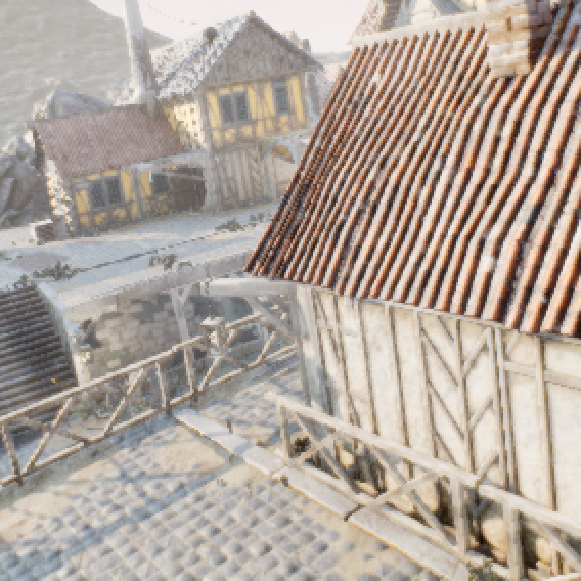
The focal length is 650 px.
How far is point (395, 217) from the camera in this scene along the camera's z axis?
8.31 meters

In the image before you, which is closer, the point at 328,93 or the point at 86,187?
the point at 86,187

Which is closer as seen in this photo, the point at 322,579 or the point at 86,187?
the point at 322,579

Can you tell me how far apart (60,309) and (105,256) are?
6409 millimetres

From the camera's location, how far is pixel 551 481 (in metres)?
7.15

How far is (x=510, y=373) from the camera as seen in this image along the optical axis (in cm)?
711

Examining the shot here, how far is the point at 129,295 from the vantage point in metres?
20.5

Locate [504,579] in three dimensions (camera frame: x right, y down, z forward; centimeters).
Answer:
(210, 290, 749)

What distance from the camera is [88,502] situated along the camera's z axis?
9855 mm

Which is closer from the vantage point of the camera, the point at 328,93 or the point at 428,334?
the point at 428,334

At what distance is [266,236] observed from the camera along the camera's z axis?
9.77 meters

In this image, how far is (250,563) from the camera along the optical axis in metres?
8.37

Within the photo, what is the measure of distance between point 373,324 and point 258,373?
5551mm

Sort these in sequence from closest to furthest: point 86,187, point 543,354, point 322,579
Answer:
point 543,354 → point 322,579 → point 86,187

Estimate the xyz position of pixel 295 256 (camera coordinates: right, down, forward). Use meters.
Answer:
(0.02, -0.50, 9.09)

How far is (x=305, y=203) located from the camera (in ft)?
31.3

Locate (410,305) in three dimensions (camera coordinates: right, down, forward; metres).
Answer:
(1.28, 0.12, 7.72)

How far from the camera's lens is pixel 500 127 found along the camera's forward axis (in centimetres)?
792

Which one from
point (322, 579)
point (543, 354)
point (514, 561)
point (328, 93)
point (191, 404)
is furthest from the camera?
point (328, 93)

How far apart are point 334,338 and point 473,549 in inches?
111

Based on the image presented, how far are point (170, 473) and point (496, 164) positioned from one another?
21.4 feet

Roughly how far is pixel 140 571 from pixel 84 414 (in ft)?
39.5

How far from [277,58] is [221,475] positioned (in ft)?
82.3
